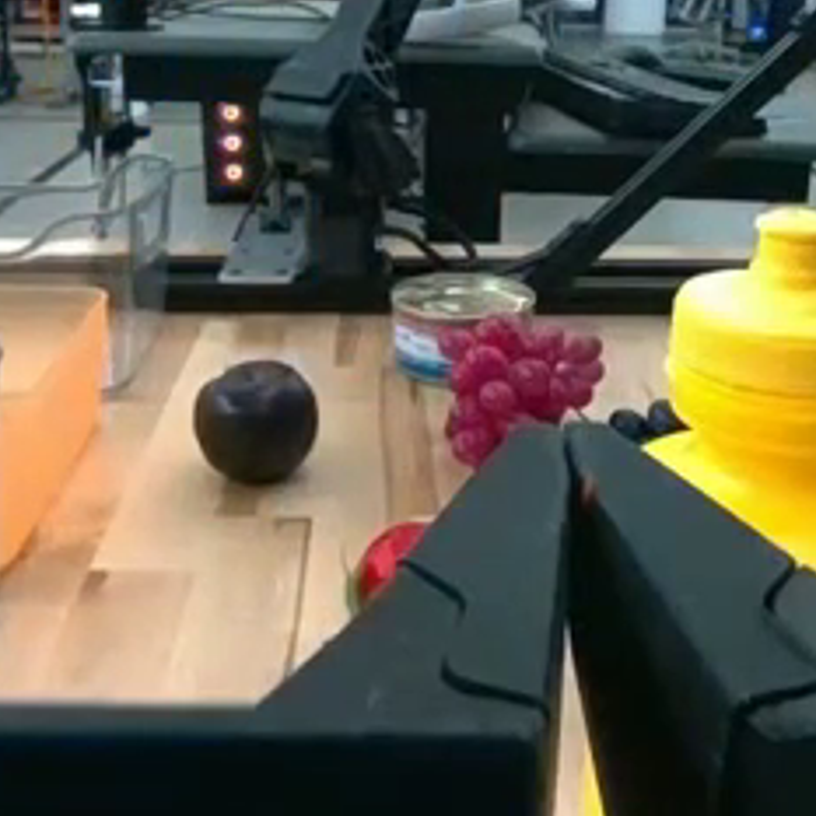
[request] Who is nearer to the camera, the dark fruit located at x=253, y=400 or the can located at x=439, y=302?
[reply] The dark fruit
[request] Does the width of the dark fruit located at x=253, y=400 exceed 10cm?
[reply] No
